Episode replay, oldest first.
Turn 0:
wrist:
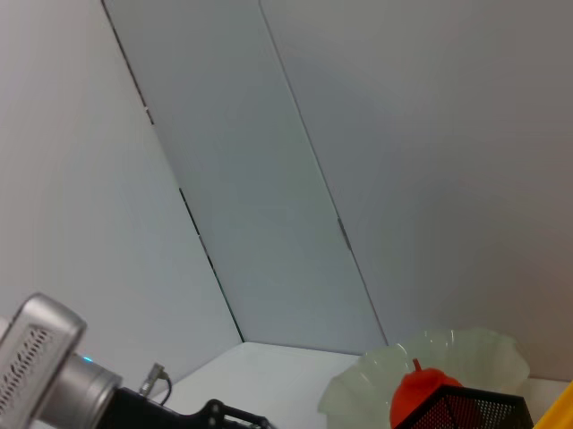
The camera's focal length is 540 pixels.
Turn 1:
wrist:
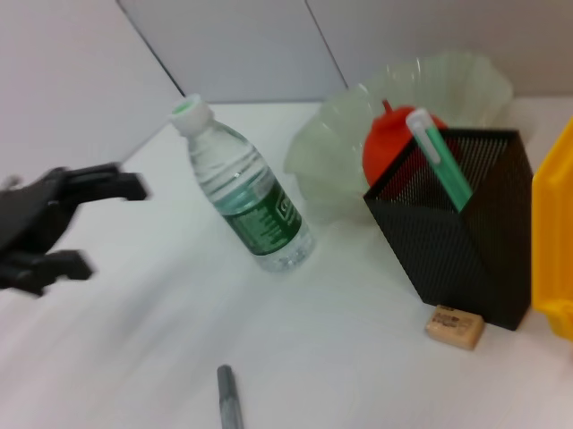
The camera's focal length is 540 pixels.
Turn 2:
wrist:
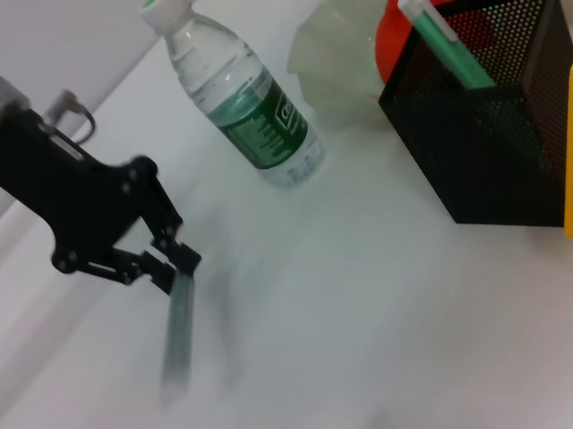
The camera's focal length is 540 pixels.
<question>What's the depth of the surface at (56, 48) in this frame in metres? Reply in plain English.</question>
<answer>0.810 m.</answer>
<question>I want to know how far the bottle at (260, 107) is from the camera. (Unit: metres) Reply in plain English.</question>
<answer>Estimated at 0.405 m.</answer>
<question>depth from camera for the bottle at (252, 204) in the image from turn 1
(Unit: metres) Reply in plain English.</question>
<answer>Close to 0.457 m.</answer>
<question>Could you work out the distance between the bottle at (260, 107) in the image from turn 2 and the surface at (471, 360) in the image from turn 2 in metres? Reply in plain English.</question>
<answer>About 0.229 m apart.</answer>
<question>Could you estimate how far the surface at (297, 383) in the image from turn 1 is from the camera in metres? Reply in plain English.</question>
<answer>It's roughly 0.401 m from the lens.</answer>
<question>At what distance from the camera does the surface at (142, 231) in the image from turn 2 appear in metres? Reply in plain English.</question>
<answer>It's about 0.553 m away.</answer>
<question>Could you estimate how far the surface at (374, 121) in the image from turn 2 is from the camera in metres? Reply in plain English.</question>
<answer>0.450 m, roughly.</answer>
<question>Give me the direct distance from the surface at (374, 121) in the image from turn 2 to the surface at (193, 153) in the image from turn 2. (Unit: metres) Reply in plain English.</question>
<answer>Estimated: 0.228 m.</answer>
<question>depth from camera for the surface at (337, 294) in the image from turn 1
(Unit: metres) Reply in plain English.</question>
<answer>That's 0.449 m.</answer>
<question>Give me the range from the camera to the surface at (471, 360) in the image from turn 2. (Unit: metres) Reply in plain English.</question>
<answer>Around 0.286 m.</answer>
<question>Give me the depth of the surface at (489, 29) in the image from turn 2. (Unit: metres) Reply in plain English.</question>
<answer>I'd estimate 0.289 m.</answer>
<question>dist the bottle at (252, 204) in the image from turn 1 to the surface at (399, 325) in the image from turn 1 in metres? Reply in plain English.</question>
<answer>They're about 0.156 m apart.</answer>
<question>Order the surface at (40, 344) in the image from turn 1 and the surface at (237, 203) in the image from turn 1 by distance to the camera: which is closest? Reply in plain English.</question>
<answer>I'd say the surface at (237, 203) in the image from turn 1.</answer>
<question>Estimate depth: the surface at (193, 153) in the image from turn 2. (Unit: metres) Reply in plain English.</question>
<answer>0.594 m, roughly.</answer>
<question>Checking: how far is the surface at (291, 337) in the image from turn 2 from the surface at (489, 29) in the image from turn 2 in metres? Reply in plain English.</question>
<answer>The distance is about 0.221 m.</answer>
